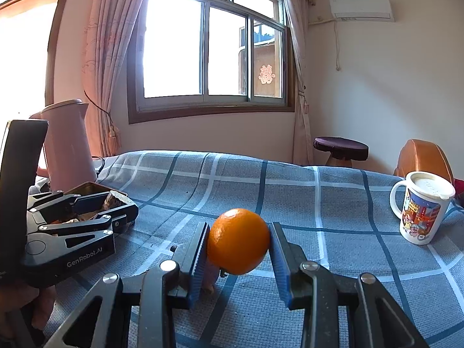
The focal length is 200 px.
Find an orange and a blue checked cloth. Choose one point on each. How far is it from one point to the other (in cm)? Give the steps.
Orange: at (239, 238), depth ≈ 10.1 cm
Blue checked cloth: at (336, 212), depth ≈ 31.8 cm
Offset in the image plane ≈ 17.8 cm
Depth offset = 31.8 - 10.1 = 21.7 cm
Straight-line distance = sqrt(offset in the image plane^2 + depth offset^2) = sqrt(17.8^2 + 21.7^2) = 28.1 cm
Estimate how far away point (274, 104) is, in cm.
204.4
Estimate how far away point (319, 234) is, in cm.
27.1
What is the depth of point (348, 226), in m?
0.287
